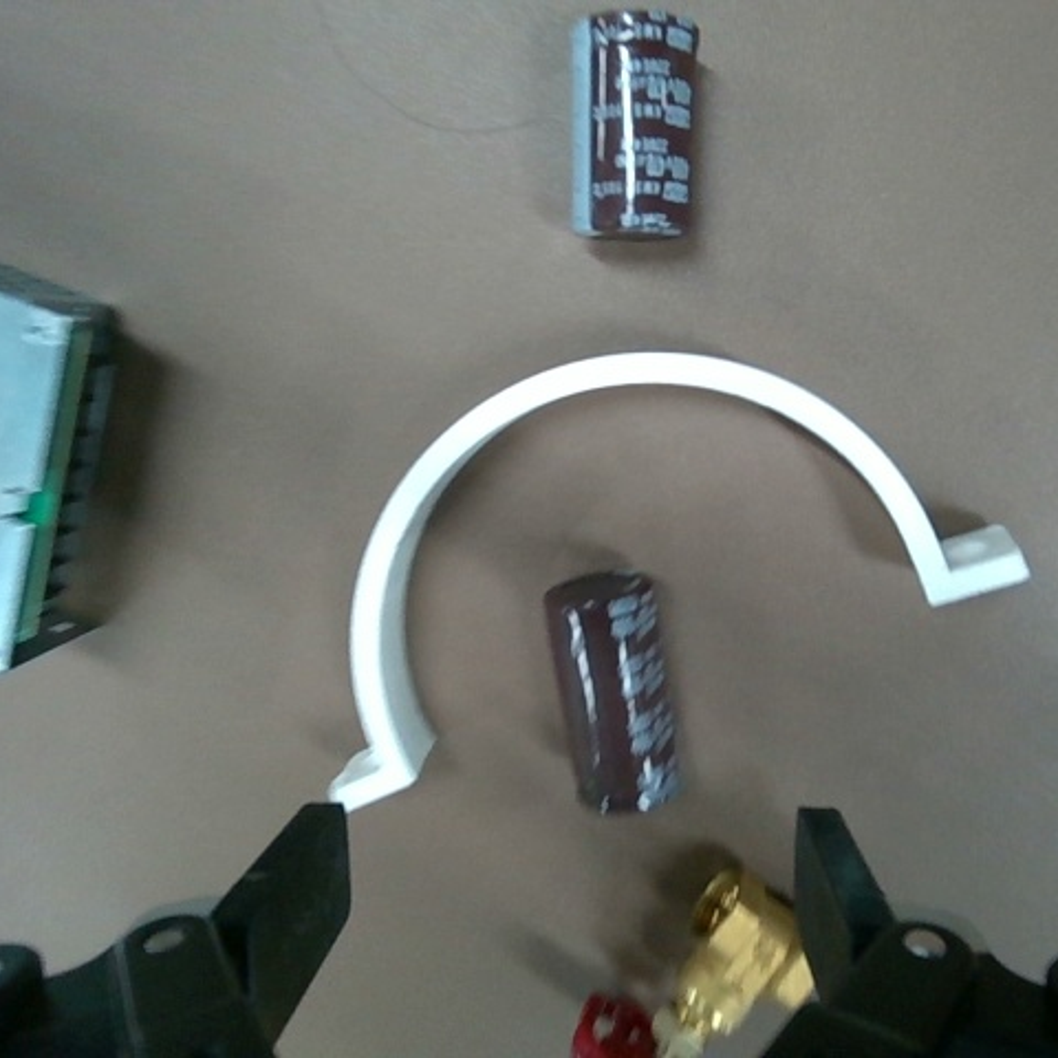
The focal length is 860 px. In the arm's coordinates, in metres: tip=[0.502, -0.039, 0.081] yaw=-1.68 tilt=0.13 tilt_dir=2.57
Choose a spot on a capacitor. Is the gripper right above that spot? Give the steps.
Capacitor: at (618, 688)
Going straight down, the gripper lands at: (599, 723)
Error right in the image ≈ 0.005 m
Error up in the image ≈ 0.010 m
Image right, in the arm's axes = (cos(yaw), sin(yaw)) = (cos(-1.68), sin(-1.68)) = (-0.109, -0.994)
Image up, in the arm's axes = (-sin(yaw), cos(yaw)) = (0.994, -0.109)
Move = error right · image right + error up · image up = 0.005 · (-0.109, -0.994) + 0.010 · (0.994, -0.109) = (0.009, -0.006) m
New position = tip + move = (0.502, -0.039) + (0.009, -0.006) = (0.511, -0.045) m
Distance to move = √(0.009² + (-0.006)²) = 0.011 m
Lined up (within 0.02 m)? 0.011 < 0.02, so yes
